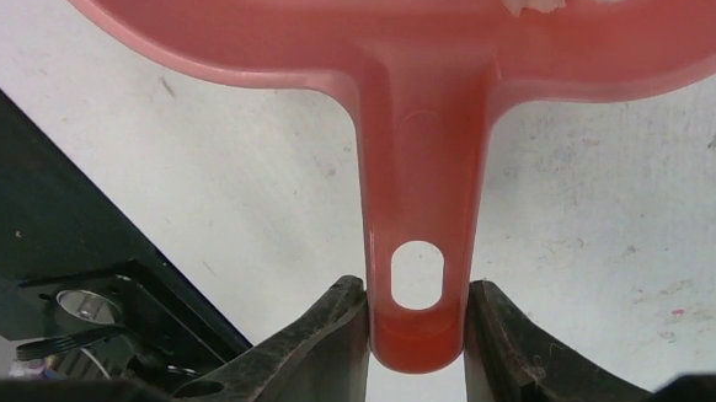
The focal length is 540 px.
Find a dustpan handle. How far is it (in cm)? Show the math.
Pixel: (425, 129)
Edge pixels: (364, 222), (475, 222)
Apparent size = 475 - 364 = 111 px
Actual size ≈ 2.5 cm
Distance = focal length × actual size / apparent size = 540 × 2.5 / 111 = 12.2 cm
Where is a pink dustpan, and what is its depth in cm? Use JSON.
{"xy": [356, 12], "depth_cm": 11.7}
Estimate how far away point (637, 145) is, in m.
0.172
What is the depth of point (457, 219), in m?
0.121
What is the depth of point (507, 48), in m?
0.111
